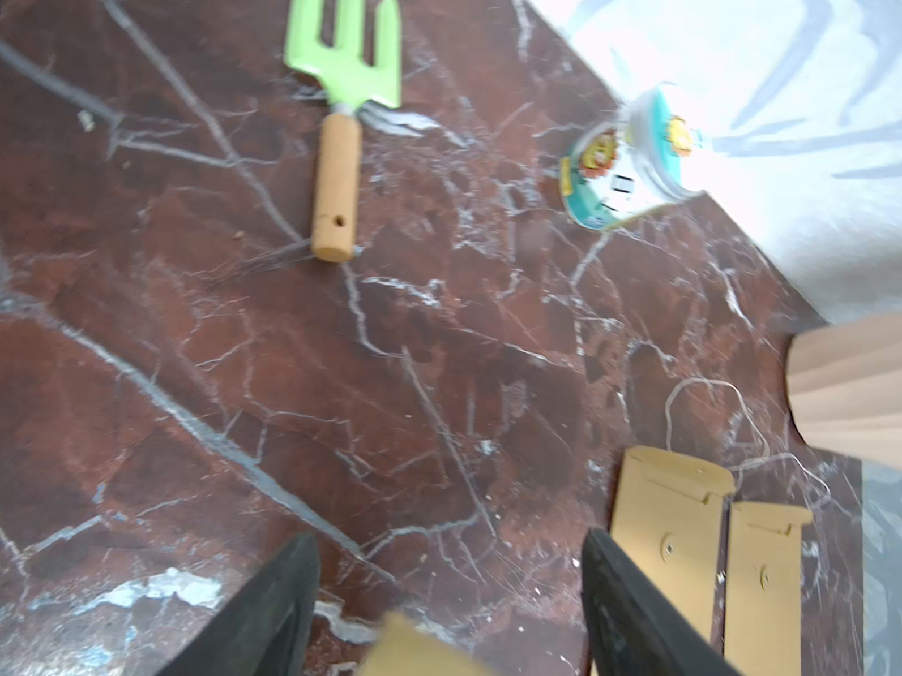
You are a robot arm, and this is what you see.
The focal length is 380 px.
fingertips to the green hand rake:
10.0 inches
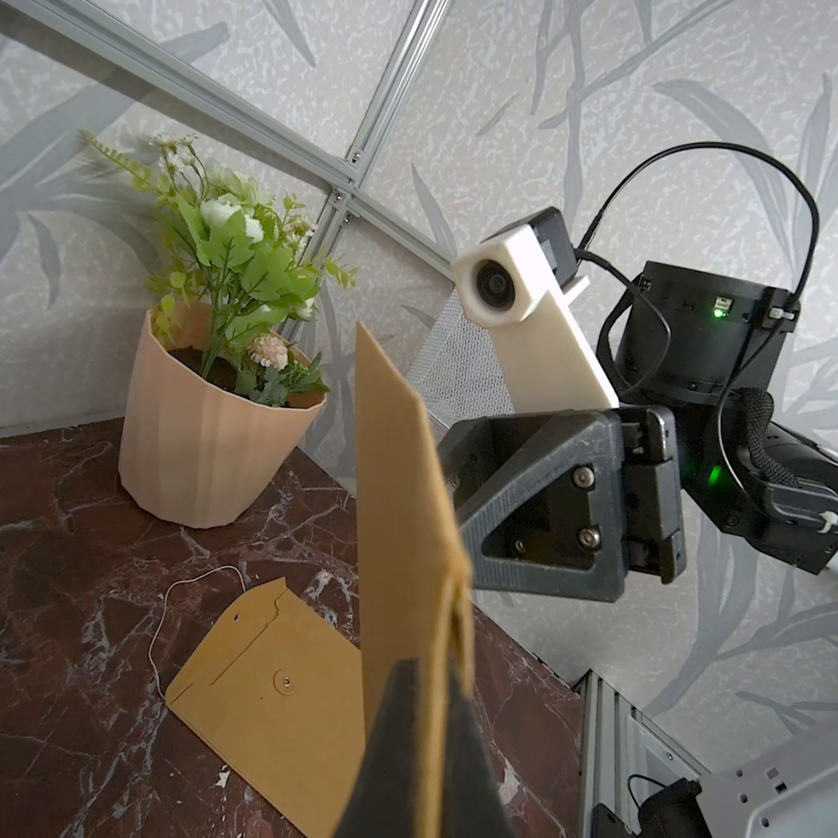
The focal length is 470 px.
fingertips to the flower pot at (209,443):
16.9 inches
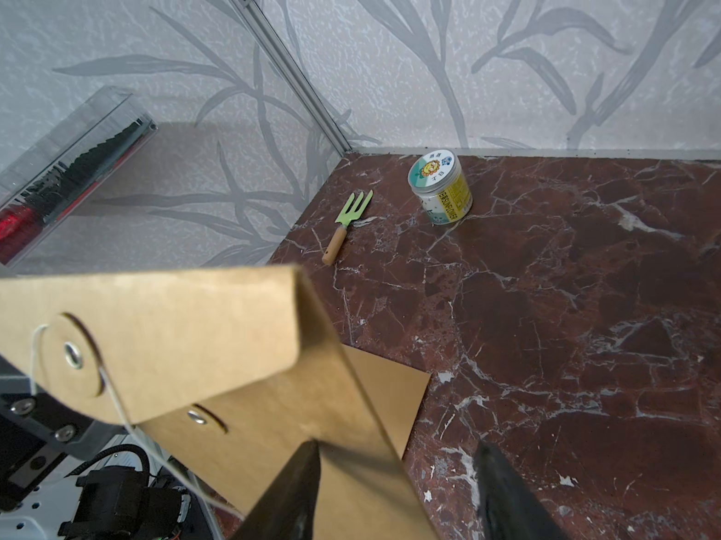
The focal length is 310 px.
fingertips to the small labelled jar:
16.8 inches
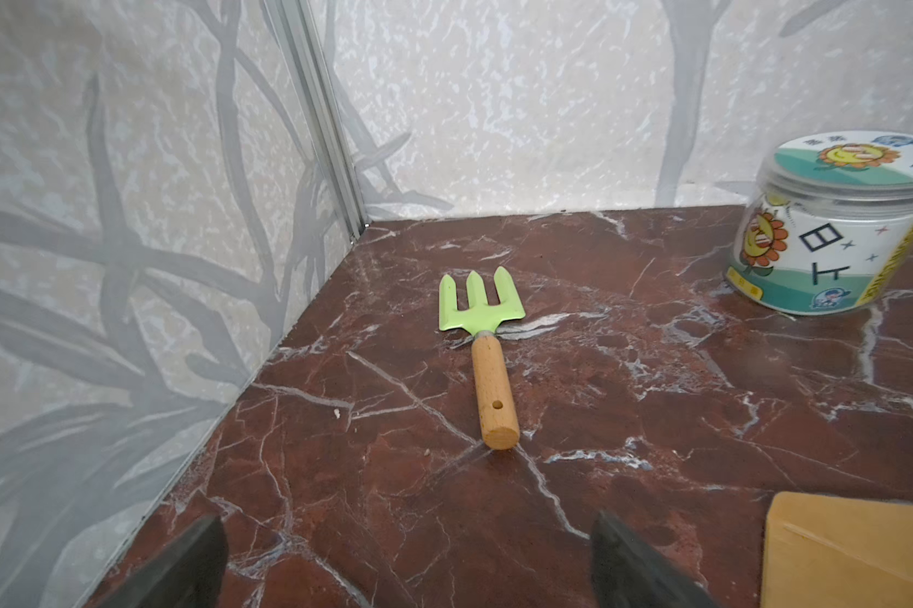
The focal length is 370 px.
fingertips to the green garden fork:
5.1 inches
